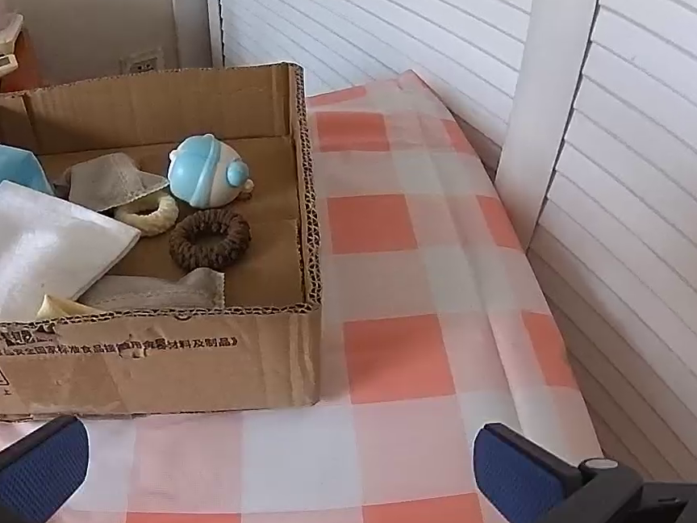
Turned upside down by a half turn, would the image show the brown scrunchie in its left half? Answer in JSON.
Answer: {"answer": "no"}
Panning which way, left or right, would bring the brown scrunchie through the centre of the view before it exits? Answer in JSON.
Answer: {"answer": "left"}
